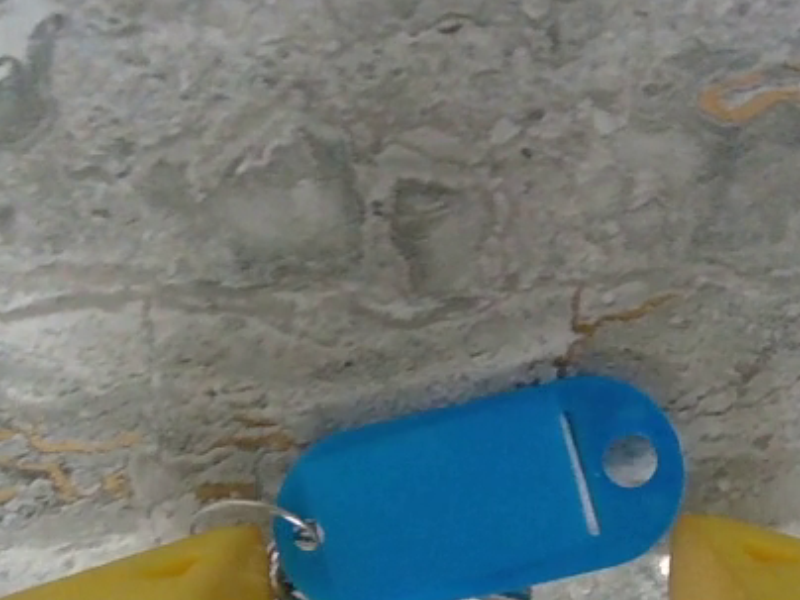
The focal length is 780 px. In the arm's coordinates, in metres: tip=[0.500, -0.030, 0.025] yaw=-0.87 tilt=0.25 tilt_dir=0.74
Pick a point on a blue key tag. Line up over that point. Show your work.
Blue key tag: at (480, 496)
Where the gripper would land: (470, 559)
Error right in the picture: about 0.001 m
Error up in the picture: about 0.009 m
Picture right, in the arm's axes = (cos(yaw), sin(yaw)) = (cos(-0.87), sin(-0.87)) = (0.645, -0.764)
Picture up, in the arm's axes = (-sin(yaw), cos(yaw)) = (0.764, 0.645)
Move = error right * picture right + error up * picture up = 0.001 * (0.645, -0.764) + 0.009 * (0.764, 0.645) = (0.008, 0.005) m
Target = tip + move = (0.500, -0.030) + (0.008, 0.005) = (0.508, -0.025) m
Distance to move = sqrt(0.008^2 + 0.005^2) = 0.009 m
Lined up to begin with (within 0.02 m)? 0.009 < 0.02, so yes
